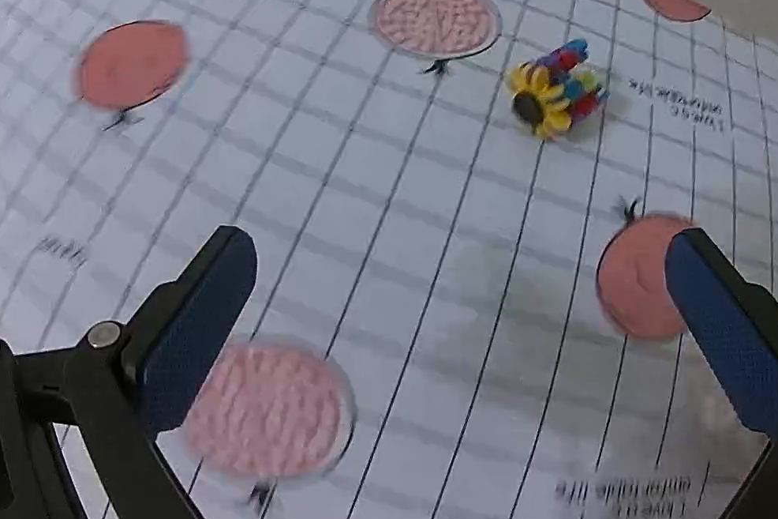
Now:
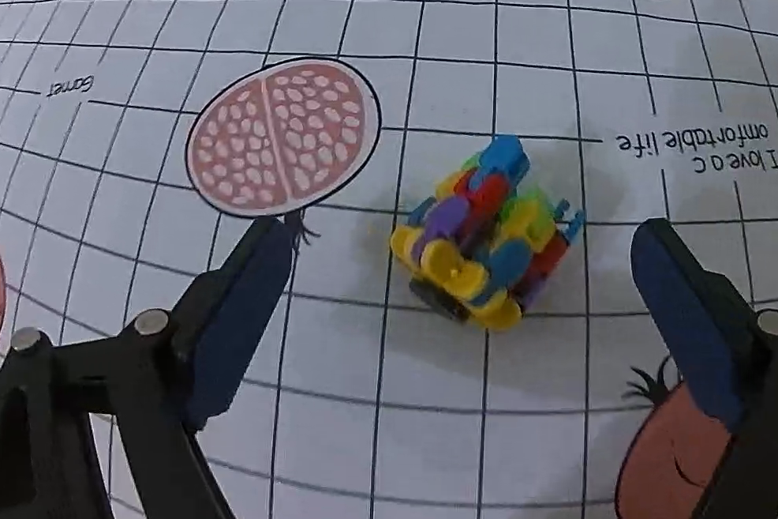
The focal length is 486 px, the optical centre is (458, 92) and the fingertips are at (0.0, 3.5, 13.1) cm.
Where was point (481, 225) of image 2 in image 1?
[563, 67]
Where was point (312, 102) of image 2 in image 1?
[460, 9]
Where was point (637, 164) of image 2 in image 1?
[638, 97]
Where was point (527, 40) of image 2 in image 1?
[590, 17]
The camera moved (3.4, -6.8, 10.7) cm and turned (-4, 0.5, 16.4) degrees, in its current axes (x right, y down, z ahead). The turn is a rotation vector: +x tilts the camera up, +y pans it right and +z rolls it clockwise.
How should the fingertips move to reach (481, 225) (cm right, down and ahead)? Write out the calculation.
In image 1: (563, 67)
Lens distortion: small
With the camera's turn undone = (563, 67) rotated by (4, -0.5, -16.4) degrees = (543, 5)
Parallax in y = 5 - 225 = -220 px
Pixels from centre = 5 - 92 = -87 px
Depth = (focal length * move down - pixels from centre * move ahead) / parallax = (486 * (-6.8) - (-87) * 10.7) / (-220) = (-3304.8 - (-930.9)) / (-220) = -2373.9 / (-220) = 10.8 cm
Right of the camera = (x - centre x) * depth / focal length = (481 - 458) * 10.8 / 486 = 0.5 cm
Down from the camera = (y - centre y) * depth / focal length = (225 - 92) * 10.8 / 486 = 3.0 cm
Offset = (right, down, depth) - fingertips = (0.5, 3.0, 10.8) - (0.0, 3.5, 13.1) = (0.5, -0.5, -2.3) cm
Between the fingers? maybe
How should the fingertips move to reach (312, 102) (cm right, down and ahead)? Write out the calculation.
In image 1: (460, 9)
Lens distortion: small
With the camera's turn undone = (460, 9) rotated by (4, -0.5, -16.4) degrees = (427, -22)
Parallax in y = -22 - 102 = -124 px
Pixels from centre = -22 - 92 = -114 px
Depth = (focal length * move down - pixels from centre * move ahead) / parallax = (486 * (-6.8) - (-114) * 10.7) / (-124) = (-3304.8 - (-1219.8)) / (-124) = -2085 / (-124) = 16.8 cm
Right of the camera ~ -5.2 cm
Down from the camera ~ 0.3 cm
Offset = (right, down, depth) - fingertips = (-5.2, 0.3, 16.8) - (0.0, 3.5, 13.1) = (-5.2, -3.2, 3.7) cm
Between the fingers? no
